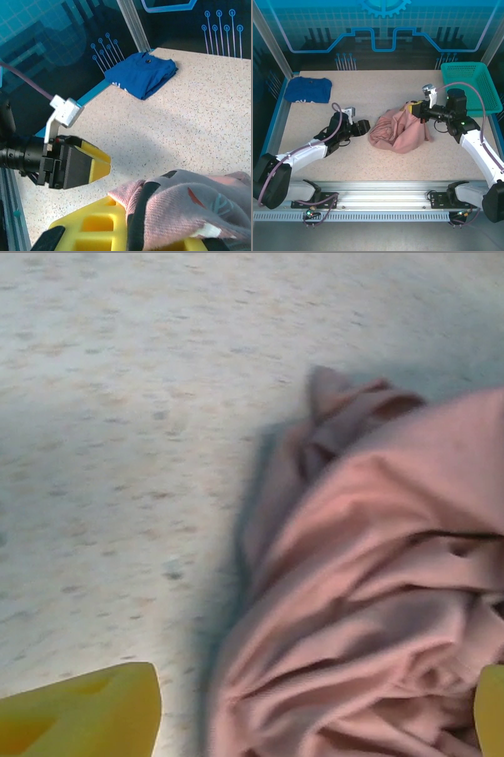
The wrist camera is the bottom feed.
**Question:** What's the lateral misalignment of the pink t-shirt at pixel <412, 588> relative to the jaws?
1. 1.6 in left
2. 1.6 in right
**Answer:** 2

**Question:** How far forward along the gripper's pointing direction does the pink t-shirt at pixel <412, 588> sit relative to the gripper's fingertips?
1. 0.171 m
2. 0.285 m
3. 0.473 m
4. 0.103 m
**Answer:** 4

